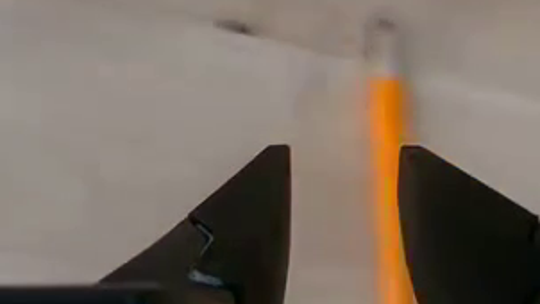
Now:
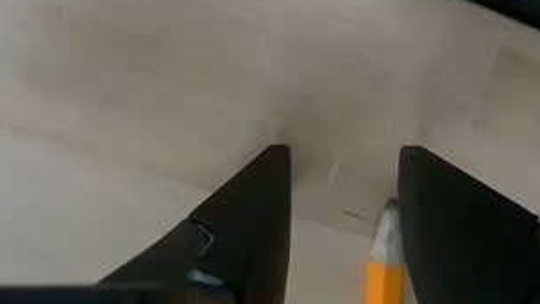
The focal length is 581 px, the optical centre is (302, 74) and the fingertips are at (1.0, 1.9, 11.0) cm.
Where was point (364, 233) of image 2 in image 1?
[354, 57]
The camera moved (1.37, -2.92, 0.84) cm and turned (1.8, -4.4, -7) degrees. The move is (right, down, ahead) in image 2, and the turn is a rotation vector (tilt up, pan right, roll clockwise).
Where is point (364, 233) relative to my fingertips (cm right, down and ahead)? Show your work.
Match in image 1: (354, 57)
Lens distortion: small
Corrected for the turn = (354, 57) rotated by (-1.8, 4.4, 7) degrees = (400, 84)
Parallax in y = 84 - 233 = -149 px
Pixels from centre = 84 - 74 = 10 px
Depth = (focal length * move down - pixels from centre * move ahead) / parallax = (581 * (-2.92) - 10 * 0.84) / (-149) = (-1696.52 - 8.4) / (-149) = -1704.92 / (-149) = 11.4 cm
Right of the camera = (x - centre x) * depth / focal length = (364 - 302) * 11.4 / 581 = 1.2 cm
Down from the camera = (y - centre y) * depth / focal length = (233 - 74) * 11.4 / 581 = 3.1 cm
From the fingertips = (right, down, depth) - fingertips = (1.2, 3.1, 11.4) - (1.0, 1.9, 11.0) = (0.2, 1.2, 0.4) cm
Would closing now pinch that exact spot? maybe
